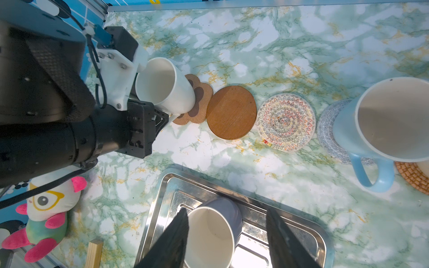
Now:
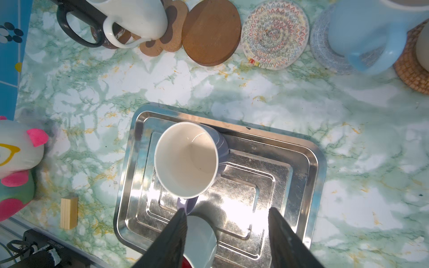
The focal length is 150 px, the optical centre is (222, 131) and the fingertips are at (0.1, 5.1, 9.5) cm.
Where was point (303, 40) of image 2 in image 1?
[311, 131]
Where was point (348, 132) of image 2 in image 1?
[355, 220]
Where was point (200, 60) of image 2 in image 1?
[221, 135]
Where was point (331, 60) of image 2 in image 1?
[336, 151]
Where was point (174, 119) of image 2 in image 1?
[194, 183]
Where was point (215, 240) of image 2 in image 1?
out of view
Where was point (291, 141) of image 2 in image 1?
[300, 221]
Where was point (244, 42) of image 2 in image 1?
[259, 125]
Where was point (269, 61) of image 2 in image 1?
[280, 144]
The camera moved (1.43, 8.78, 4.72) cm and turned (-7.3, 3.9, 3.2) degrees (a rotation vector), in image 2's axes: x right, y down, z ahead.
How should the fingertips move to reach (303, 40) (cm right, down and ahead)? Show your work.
In image 1: (311, 131)
Lens distortion: small, but non-square pixels can throw off triangulation
Depth ≈ 23.6 cm
Right of the camera ≈ 12.8 cm
Down from the camera ≈ -13.2 cm
From the fingertips = (right, down, depth) - fingertips = (12.8, -13.2, 23.6) - (0.1, 5.1, 9.5) = (12.7, -18.3, 14.1) cm
Between the fingers? no
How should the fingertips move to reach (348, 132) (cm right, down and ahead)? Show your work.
In image 1: (355, 220)
Lens distortion: small, but non-square pixels can throw off triangulation
Depth ≈ 22.4 cm
Right of the camera ≈ 18.9 cm
Down from the camera ≈ 0.3 cm
From the fingertips = (right, down, depth) - fingertips = (18.9, 0.3, 22.4) - (0.1, 5.1, 9.5) = (18.8, -4.8, 12.9) cm
Between the fingers? no
